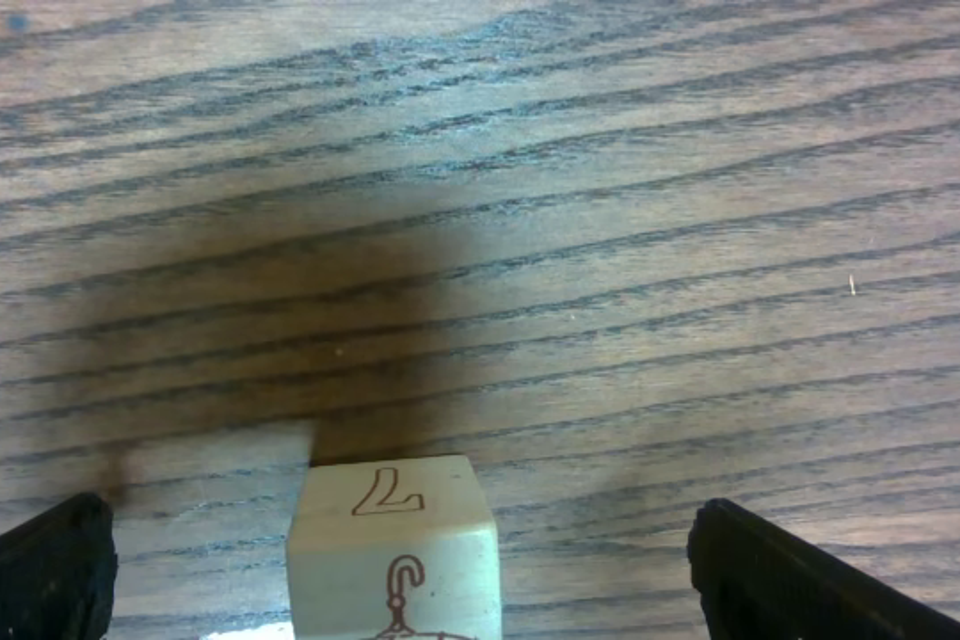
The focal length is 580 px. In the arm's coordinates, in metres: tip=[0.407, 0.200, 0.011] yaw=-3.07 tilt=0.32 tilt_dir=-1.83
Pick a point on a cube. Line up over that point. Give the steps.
Cube: at (392, 541)
Spot straight below the gripper: (414, 528)
Offset right in the picture ≈ -0.005 m
Offset up in the picture ≈ 0.004 m
Picture right, in the arm's axes = (cos(yaw), sin(yaw)) = (cos(-3.07), sin(-3.07)) = (-0.997, -0.072)
Picture up, in the arm's axes = (-sin(yaw), cos(yaw)) = (0.072, -0.997)
Move = offset right × picture right + offset up × picture up = -0.005 × (-0.997, -0.072) + 0.004 × (0.072, -0.997) = (0.005, -0.004) m
Goal = tip + move = (0.407, 0.200) + (0.005, -0.004) = (0.412, 0.196) m
Distance to move = √(0.005² + (-0.004)²) = 0.006 m
Lined up already (within 0.02 m)? 0.006 < 0.02, so yes
